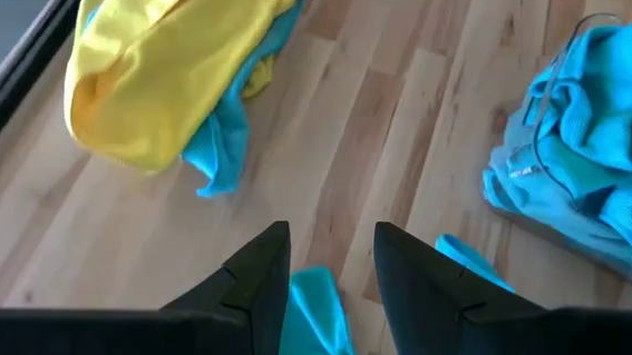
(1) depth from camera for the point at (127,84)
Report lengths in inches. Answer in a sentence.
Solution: It's about 12.0 in away.
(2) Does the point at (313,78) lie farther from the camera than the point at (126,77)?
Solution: yes
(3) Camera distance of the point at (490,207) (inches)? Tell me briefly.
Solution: About 14.2 in from the camera.
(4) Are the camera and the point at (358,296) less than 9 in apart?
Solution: no
